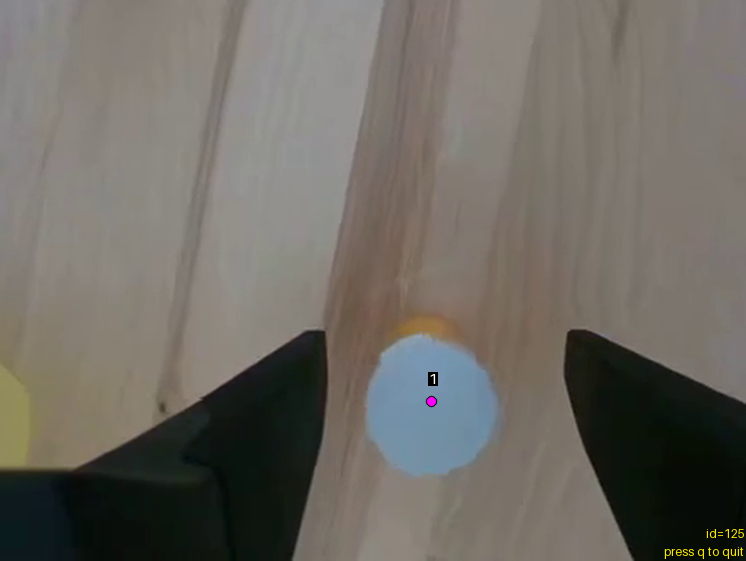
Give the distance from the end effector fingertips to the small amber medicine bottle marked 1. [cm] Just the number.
0.9
